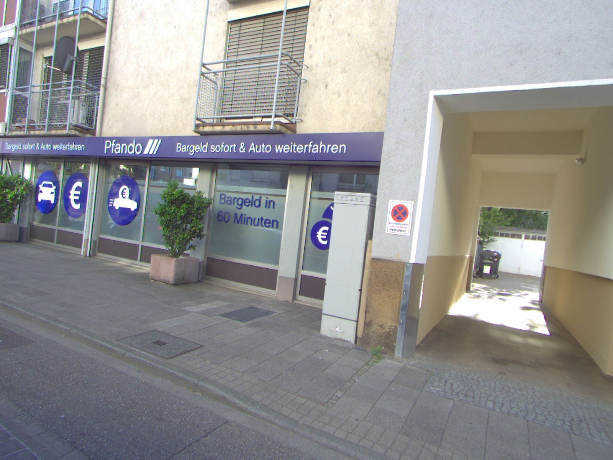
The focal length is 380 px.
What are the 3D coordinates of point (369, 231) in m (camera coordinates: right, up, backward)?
(0.82, -0.02, -4.93)

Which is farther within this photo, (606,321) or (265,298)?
(265,298)

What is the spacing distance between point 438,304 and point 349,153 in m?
3.01

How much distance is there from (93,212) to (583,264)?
1080cm

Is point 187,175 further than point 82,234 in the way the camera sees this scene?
Yes

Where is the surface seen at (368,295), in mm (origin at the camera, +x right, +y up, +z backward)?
(778, -800, -4772)

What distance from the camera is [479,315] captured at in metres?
8.40

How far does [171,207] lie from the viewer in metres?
7.28

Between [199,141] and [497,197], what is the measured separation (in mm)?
10679

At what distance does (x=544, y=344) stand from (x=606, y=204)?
2.33m

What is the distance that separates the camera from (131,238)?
901 cm

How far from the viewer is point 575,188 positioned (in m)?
8.80

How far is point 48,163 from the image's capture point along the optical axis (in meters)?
11.4

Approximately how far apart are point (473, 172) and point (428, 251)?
643 centimetres

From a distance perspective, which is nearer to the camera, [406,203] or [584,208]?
[406,203]

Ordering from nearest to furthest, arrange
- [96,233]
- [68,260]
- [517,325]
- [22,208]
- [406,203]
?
[406,203], [517,325], [68,260], [96,233], [22,208]

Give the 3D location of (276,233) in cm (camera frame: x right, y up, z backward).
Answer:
(-59, -7, -723)

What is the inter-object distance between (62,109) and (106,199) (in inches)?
97.2

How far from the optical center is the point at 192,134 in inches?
324

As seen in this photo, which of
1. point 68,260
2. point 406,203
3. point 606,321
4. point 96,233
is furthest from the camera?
point 96,233

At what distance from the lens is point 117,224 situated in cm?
928

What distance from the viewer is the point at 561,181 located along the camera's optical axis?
11.2 metres

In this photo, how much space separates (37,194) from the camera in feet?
36.1
